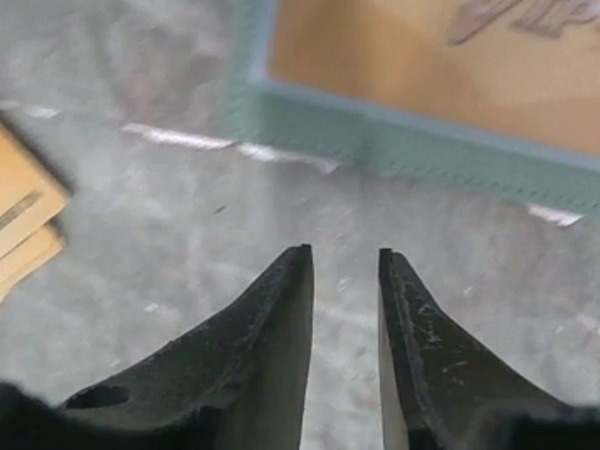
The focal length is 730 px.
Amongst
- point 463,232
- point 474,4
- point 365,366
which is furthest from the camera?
point 365,366

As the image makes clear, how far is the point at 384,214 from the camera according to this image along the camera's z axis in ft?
0.57

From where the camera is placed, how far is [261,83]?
16.3 centimetres

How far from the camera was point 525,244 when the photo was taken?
0.562 ft

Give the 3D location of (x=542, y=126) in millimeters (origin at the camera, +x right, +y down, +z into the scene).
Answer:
(55, -22, 158)

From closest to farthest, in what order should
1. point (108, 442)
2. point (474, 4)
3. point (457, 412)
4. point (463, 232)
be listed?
point (108, 442) < point (457, 412) < point (474, 4) < point (463, 232)

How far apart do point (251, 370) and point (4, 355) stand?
14.5cm

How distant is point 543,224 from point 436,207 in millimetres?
26

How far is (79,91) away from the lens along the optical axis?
171mm

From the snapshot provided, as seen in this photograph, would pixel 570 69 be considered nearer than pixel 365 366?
Yes

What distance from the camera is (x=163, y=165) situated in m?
0.18

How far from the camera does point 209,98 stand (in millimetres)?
167

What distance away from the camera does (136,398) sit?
77 mm

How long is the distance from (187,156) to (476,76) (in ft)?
0.23

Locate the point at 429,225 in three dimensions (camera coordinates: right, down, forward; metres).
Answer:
(0.031, 0.000, 0.173)

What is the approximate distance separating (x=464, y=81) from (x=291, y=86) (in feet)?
0.13

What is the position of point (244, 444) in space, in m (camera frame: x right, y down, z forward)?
(-0.006, 0.024, 0.082)

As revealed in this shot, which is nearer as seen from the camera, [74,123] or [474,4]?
[474,4]

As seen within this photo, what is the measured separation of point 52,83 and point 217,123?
0.04m

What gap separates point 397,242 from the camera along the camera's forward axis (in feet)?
0.58

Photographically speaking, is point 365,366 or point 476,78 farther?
point 365,366

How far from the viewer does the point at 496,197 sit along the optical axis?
0.17 m
